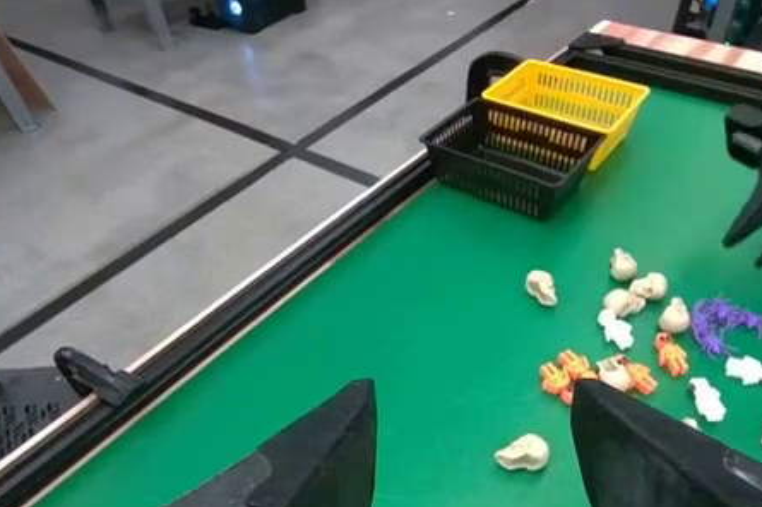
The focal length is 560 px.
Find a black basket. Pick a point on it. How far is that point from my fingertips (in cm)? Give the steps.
Where the fingertips would meet: pixel (474, 406), depth: about 11.0 cm
Black basket: pixel (541, 160), depth: about 58.0 cm
Ahead = object depth - fingertip depth = 58.0 - 11.0 = 47.0 cm
Right of the fingertips: about 11.4 cm
Down from the fingertips: about -17.5 cm
Straight-line distance = sqrt(ahead^2 + right^2 + down^2) = sqrt(47.0^2 + 11.4^2 + (-17.5)^2) = 51.4 cm
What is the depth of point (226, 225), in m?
1.771
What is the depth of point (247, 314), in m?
0.442
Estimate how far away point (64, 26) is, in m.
2.970
